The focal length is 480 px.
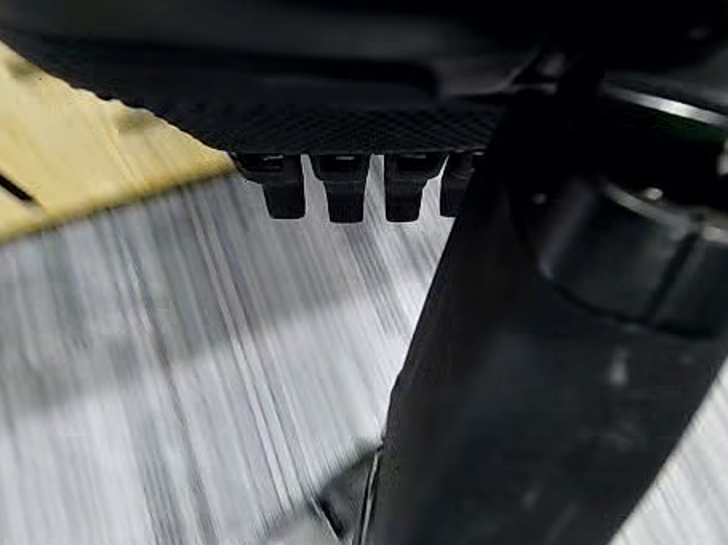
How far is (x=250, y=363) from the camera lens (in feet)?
1.941

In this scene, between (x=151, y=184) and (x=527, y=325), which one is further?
(x=151, y=184)

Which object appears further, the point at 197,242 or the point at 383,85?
the point at 197,242

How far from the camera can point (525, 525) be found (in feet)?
0.215

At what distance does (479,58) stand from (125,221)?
2.210 ft

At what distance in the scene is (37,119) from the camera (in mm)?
412

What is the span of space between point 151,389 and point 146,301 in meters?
0.109

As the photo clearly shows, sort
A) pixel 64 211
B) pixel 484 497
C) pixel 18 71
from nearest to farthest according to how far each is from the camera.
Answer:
1. pixel 484 497
2. pixel 18 71
3. pixel 64 211

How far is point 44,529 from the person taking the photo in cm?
53.0

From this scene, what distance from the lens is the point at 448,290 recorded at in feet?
0.207

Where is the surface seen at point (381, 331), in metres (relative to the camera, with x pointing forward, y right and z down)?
(0.608, 0.022, 0.073)

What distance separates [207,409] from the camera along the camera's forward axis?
1.883 feet

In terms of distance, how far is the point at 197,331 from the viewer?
1.975ft

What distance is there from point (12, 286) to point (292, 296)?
13.54 inches

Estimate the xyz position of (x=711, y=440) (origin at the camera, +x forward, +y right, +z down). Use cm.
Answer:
(57.6, 41.5, 20.0)

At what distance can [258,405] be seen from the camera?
57.7 cm

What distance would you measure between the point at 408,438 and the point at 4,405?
2.173 ft

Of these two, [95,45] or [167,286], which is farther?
[167,286]

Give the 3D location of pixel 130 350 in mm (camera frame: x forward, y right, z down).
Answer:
(592, -282, 94)

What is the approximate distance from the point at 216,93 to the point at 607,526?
7.8cm

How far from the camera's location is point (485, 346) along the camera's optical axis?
0.189ft

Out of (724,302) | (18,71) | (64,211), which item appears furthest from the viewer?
(64,211)

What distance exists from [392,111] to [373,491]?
2.57 inches
